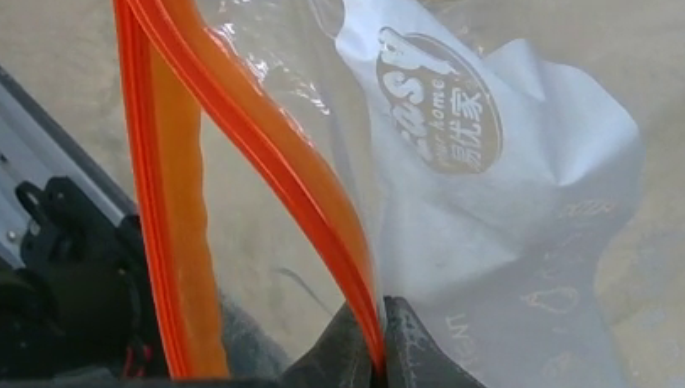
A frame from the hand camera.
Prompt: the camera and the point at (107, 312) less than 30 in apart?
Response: yes

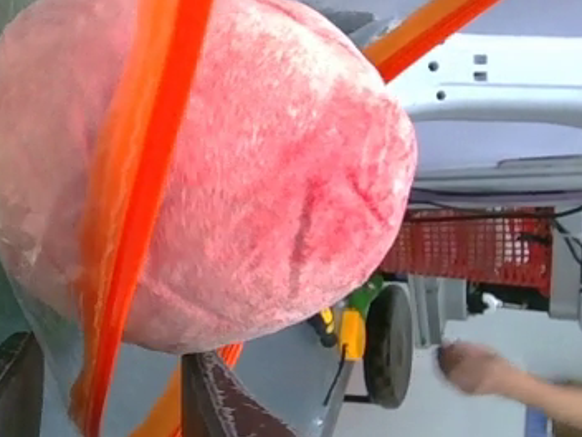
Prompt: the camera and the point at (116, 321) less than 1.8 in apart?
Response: no

